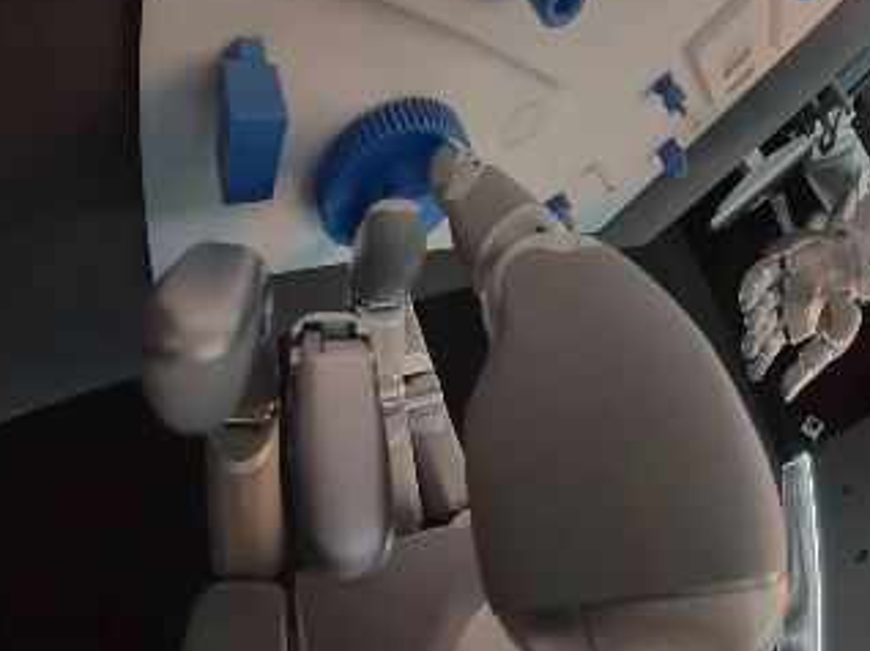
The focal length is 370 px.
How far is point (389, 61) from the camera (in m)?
0.102
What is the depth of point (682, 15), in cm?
14.4
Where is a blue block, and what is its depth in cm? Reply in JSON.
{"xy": [250, 116], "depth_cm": 6.1}
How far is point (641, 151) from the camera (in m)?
0.271
